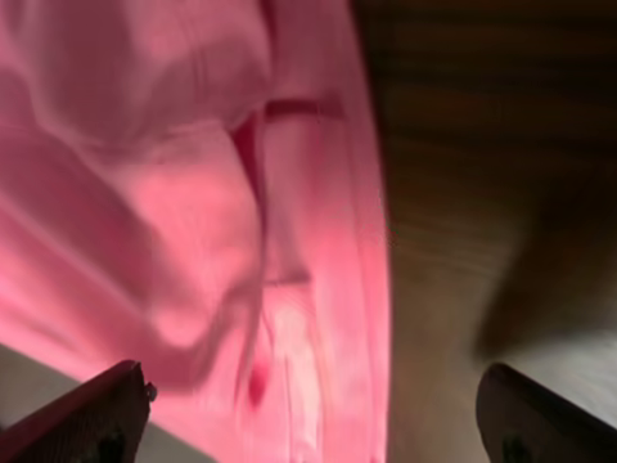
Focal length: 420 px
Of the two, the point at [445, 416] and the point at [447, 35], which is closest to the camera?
The point at [447, 35]
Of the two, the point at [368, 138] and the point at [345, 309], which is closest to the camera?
The point at [368, 138]
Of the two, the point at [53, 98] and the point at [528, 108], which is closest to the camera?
The point at [528, 108]
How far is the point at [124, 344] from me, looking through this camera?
Roughly 11.6 centimeters
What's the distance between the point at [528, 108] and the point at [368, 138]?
Roughly 3.0 centimeters
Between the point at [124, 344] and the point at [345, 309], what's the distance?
Roughly 6.2 centimeters
